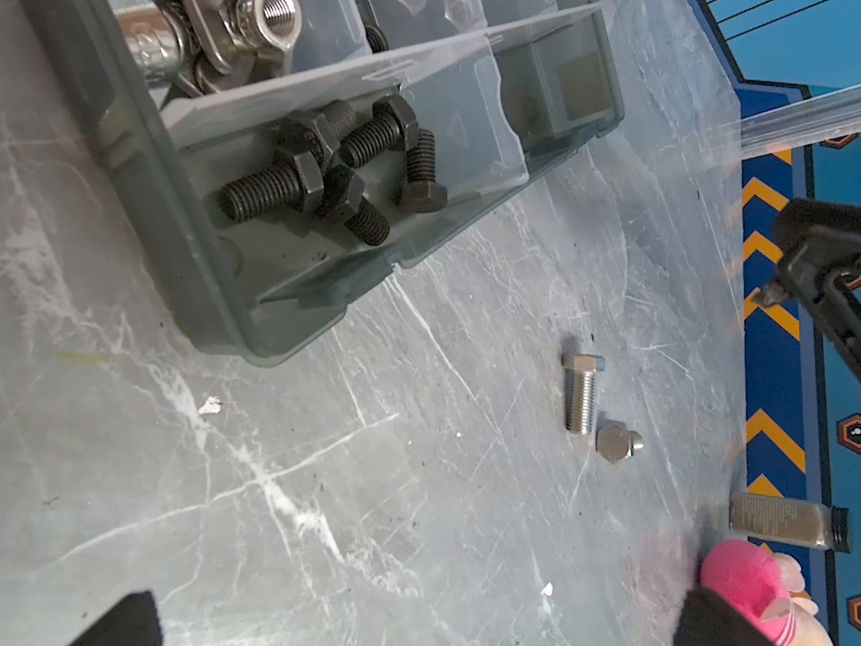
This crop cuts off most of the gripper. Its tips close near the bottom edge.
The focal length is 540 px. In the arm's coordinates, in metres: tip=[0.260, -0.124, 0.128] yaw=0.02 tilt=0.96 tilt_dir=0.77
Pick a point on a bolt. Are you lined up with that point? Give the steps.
Bolt: at (582, 365)
Going straight down, the gripper lands at: (148, 518)
Error right in the picture ≈ 0.260 m
Error up in the picture ≈ 0.051 m
Picture right, in the arm's axes = (cos(yaw), sin(yaw)) = (cos(0.02), sin(0.02)) = (1.000, 0.020)
Picture up, in the arm's axes = (-sin(yaw), cos(yaw)) = (-0.020, 1.000)
Move = error right · picture right + error up · picture up = 0.260 · (1.000, 0.020) + 0.051 · (-0.020, 1.000) = (0.259, 0.056) m
Goal = tip + move = (0.260, -0.124) + (0.259, 0.056) = (0.519, -0.068) m
Length of the move = √(0.259² + 0.056²) = 0.265 m
Lined up (within 0.02 m)? 0.265 ≥ 0.02, so no
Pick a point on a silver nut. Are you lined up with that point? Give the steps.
Silver nut: at (620, 441)
Going straight down, the gripper lands at: (148, 518)
Error right in the picture ≈ 0.316 m
Error up in the picture ≈ 0.001 m
Picture right, in the arm's axes = (cos(yaw), sin(yaw)) = (cos(0.02), sin(0.02)) = (1.000, 0.020)
Picture up, in the arm's axes = (-sin(yaw), cos(yaw)) = (-0.020, 1.000)
Move = error right · picture right + error up · picture up = 0.316 · (1.000, 0.020) + 0.001 · (-0.020, 1.000) = (0.316, 0.007) m
Goal = tip + move = (0.260, -0.124) + (0.316, 0.007) = (0.576, -0.117) m
Length of the move = √(0.316² + 0.007²) = 0.316 m
Lined up (within 0.02 m)? 0.316 ≥ 0.02, so no
